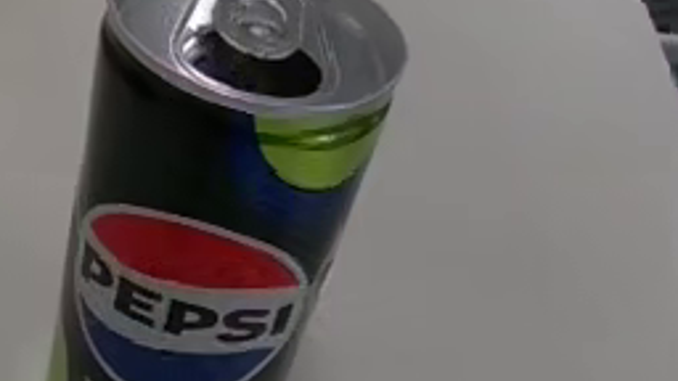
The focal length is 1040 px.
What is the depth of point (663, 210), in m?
0.348
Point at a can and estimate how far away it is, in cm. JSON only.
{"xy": [229, 133], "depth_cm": 16.2}
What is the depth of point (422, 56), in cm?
38.9
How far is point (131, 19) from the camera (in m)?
0.171
